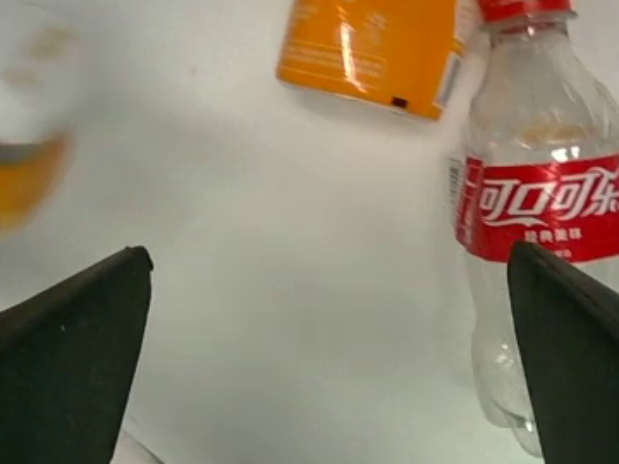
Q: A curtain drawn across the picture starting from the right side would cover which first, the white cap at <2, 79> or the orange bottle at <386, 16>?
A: the orange bottle
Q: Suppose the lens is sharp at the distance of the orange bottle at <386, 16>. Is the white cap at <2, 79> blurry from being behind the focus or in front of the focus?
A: in front of the focus
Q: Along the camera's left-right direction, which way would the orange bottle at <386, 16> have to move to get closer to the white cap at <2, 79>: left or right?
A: left
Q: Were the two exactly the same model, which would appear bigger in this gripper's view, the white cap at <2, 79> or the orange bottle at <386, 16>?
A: the white cap
